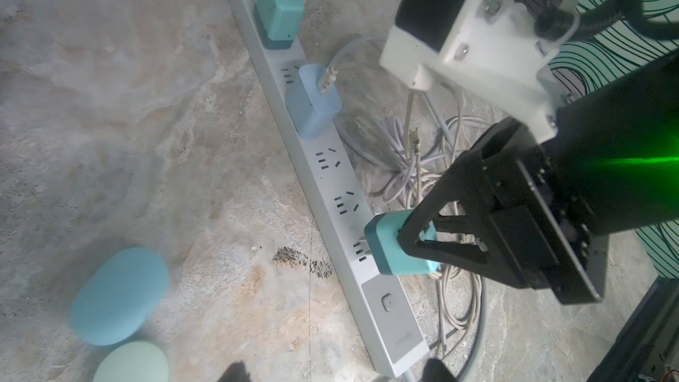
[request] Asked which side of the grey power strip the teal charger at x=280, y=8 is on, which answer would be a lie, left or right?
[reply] right
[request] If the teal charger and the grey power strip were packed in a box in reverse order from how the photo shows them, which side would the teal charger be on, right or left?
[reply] right
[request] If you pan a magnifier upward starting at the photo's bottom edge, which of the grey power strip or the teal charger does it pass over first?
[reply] the grey power strip
